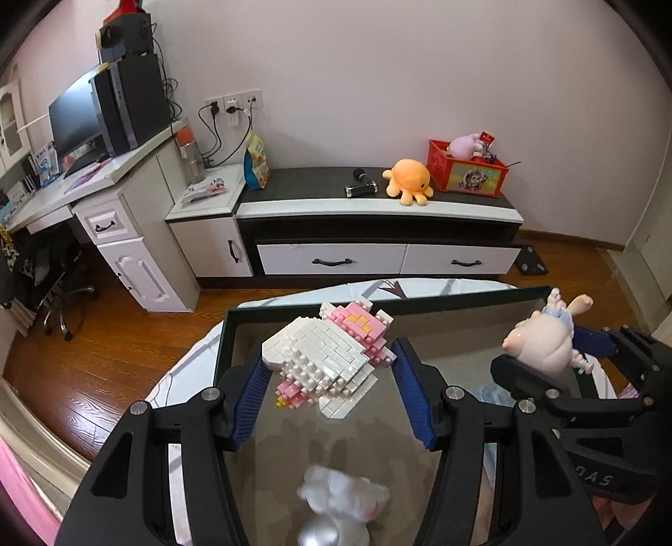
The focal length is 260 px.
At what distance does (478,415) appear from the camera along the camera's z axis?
0.060 m

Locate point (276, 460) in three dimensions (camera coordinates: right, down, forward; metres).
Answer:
(-0.038, 0.130, 0.147)

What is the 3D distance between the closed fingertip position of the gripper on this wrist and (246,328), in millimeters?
77

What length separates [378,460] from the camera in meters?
0.146

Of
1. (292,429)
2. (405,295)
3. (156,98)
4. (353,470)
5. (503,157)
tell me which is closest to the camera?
(353,470)

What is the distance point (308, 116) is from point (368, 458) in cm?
112.4

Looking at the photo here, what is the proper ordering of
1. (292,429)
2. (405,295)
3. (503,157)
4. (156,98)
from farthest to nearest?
(503,157) → (156,98) → (405,295) → (292,429)

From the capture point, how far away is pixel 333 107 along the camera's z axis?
90.4 cm

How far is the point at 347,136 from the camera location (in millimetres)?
1003

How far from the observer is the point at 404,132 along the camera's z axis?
981 mm

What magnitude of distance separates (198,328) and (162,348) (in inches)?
7.93

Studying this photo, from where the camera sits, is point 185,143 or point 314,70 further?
point 185,143

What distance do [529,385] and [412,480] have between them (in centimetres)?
10.7

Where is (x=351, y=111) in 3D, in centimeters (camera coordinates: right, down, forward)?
(9.0, -68.9, 91.7)

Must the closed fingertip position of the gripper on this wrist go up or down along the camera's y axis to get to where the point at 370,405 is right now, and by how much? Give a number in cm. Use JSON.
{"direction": "down", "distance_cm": 6.2}

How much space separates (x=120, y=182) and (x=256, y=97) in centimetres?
63.1

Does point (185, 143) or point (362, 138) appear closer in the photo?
point (185, 143)

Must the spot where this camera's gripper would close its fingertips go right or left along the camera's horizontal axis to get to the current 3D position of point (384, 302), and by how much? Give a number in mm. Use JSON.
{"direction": "right", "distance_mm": 38}

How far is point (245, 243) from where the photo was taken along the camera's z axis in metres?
0.985

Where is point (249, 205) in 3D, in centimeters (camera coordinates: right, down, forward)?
(-29.8, -26.4, 90.7)

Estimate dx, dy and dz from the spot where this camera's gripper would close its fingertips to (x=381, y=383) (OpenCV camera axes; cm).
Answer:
(4.0, 4.8, 5.5)

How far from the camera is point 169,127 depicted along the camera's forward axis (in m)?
0.788

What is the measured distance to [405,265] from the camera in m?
1.057

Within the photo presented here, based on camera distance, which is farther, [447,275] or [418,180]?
[447,275]

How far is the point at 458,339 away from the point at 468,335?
0.040 ft

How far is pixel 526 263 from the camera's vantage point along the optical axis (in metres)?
1.216

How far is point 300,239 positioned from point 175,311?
68.6 centimetres
